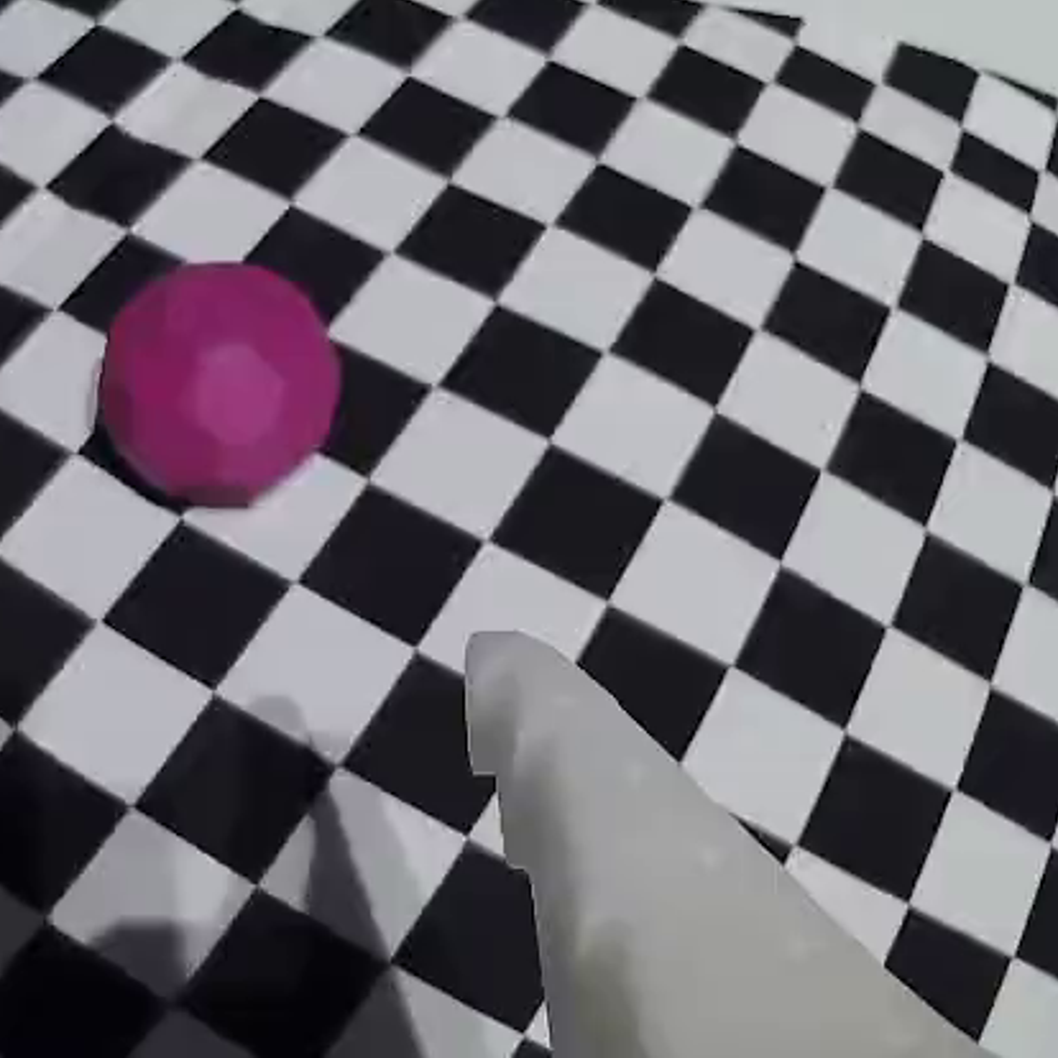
[request] Width of the pink ball near (223, 361) greater than 8 cm?
[reply] no
[request] Quick one: depth of the pink ball near (223, 361) (centimeters)?
[reply] Approximately 18.6 cm.
[request] please estimate depth for the checkered cloth near (688, 284)
[centimeters]
[reply] 23.3 cm or so.
